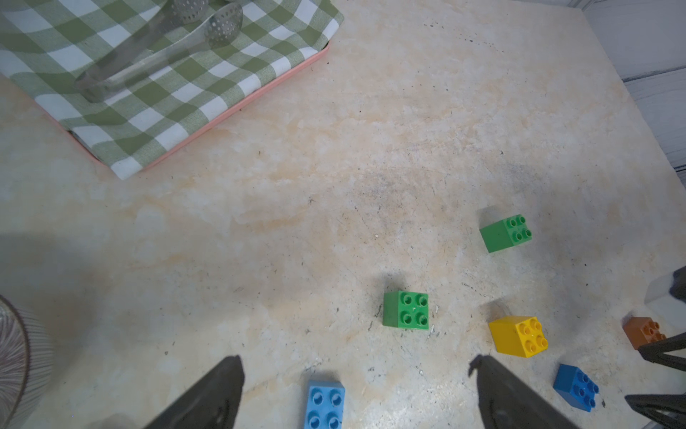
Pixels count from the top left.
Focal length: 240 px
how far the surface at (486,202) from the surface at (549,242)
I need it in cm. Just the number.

11.0

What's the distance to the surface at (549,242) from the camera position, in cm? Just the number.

34.3

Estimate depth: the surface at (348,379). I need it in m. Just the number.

0.229

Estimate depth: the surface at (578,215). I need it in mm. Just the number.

376

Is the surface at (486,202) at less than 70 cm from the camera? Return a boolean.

true

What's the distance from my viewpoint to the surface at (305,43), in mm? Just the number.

306

